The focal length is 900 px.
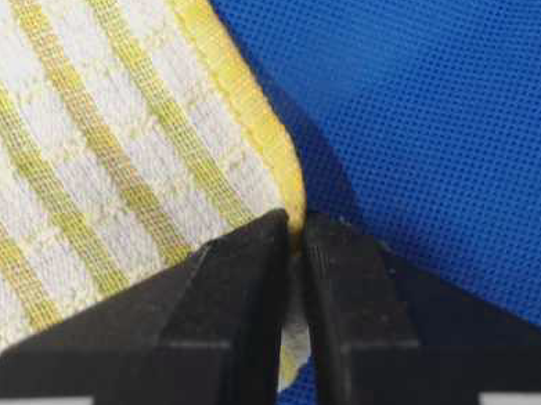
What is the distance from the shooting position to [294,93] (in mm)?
162

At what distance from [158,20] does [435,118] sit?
0.177 feet

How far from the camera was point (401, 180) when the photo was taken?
0.161m

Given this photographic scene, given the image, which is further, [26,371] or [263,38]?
[263,38]

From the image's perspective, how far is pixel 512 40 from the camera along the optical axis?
164 millimetres

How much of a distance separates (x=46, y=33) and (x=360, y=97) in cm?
5.8

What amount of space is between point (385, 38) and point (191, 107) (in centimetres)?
3.8

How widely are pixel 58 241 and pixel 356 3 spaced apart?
0.069 m

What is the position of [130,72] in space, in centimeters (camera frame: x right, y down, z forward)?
(-2.6, -2.4, 16.5)

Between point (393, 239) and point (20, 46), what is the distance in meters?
0.076

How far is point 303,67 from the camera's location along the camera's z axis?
0.534ft

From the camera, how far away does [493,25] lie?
16.4 cm

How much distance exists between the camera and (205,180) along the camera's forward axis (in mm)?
163

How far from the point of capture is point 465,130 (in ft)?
0.533

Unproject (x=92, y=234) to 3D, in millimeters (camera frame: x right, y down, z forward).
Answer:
(-32, 6, 162)

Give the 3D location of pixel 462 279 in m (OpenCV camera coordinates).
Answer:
(0.034, 0.014, 0.160)

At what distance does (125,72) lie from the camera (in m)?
0.165

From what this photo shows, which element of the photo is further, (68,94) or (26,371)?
(68,94)

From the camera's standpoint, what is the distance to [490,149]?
0.162m
